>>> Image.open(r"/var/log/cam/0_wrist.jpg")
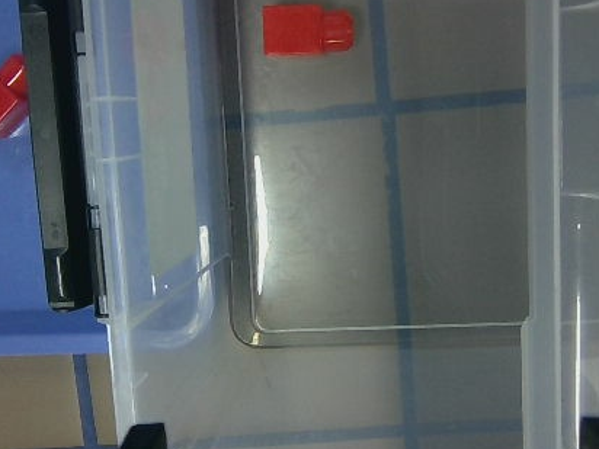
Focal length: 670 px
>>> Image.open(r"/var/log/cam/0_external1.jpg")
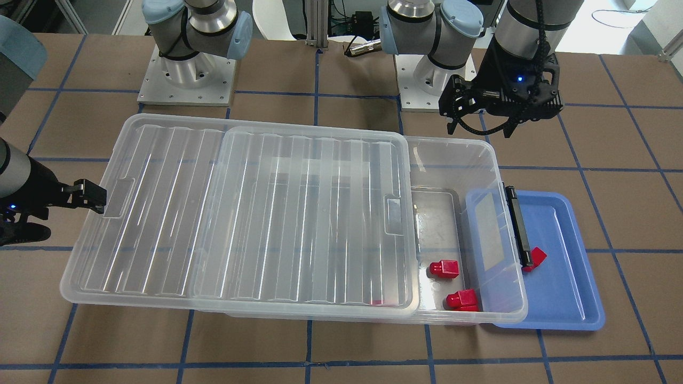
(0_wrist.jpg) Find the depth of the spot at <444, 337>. Approx. 47.6cm.
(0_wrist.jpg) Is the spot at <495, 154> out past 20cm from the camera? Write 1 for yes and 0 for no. 1
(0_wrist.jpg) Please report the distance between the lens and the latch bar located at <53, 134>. Approx. 32.1cm.
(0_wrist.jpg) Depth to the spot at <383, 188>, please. Approx. 46.2cm.
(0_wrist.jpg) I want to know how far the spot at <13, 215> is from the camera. Approx. 48.5cm.
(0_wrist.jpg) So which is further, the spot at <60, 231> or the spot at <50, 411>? The spot at <50, 411>.
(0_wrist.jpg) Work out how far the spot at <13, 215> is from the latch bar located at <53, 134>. Approx. 18.9cm.
